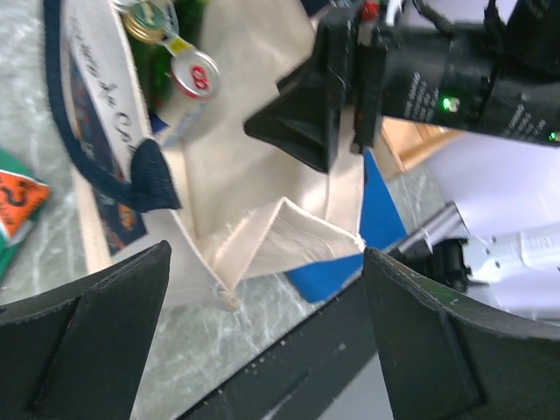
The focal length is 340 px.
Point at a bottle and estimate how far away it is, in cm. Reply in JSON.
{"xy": [144, 19], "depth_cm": 25.5}
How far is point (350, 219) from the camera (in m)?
0.252
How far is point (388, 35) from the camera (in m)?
0.177
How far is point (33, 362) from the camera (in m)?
0.067
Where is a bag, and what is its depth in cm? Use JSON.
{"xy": [251, 213], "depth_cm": 21.1}
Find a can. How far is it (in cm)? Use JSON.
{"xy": [193, 80], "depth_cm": 33.1}
